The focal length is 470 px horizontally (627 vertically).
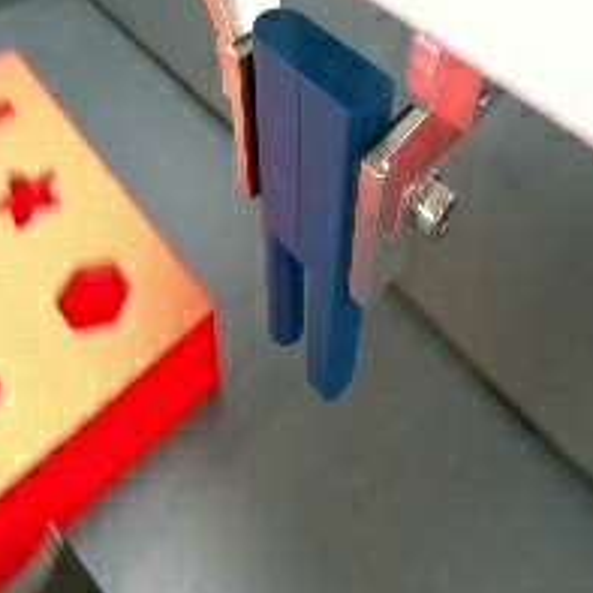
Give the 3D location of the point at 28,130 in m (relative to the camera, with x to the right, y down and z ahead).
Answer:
(-0.164, -0.076, 0.286)

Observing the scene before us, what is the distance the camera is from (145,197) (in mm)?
337

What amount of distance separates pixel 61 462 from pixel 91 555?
0.043 m

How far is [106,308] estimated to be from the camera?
9.72 inches

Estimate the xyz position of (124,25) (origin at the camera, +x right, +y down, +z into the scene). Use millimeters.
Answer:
(-160, -190, 439)

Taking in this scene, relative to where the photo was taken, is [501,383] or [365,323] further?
[365,323]

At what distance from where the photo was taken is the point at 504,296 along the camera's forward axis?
270 mm

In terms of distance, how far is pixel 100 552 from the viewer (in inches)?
8.61

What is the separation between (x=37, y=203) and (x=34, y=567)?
0.541ft

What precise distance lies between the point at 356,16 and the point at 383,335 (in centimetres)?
16.4

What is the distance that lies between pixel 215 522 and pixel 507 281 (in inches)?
7.45

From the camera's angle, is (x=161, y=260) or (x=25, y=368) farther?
(x=161, y=260)

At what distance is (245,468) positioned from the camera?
245mm

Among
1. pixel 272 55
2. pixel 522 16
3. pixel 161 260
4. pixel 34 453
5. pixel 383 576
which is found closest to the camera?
pixel 522 16

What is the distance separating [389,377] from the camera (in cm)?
27.8

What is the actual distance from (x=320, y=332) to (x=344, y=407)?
11.9cm

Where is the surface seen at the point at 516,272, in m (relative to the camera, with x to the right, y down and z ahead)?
(0.125, -0.010, 0.268)

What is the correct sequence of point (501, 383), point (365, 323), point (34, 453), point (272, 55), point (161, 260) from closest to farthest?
point (272, 55) < point (34, 453) < point (161, 260) < point (501, 383) < point (365, 323)

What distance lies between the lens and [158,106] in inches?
15.38

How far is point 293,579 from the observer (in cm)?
21.9

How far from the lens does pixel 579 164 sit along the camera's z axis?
0.253 m

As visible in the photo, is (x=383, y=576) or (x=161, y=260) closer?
(x=383, y=576)

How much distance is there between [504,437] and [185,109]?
0.991 feet
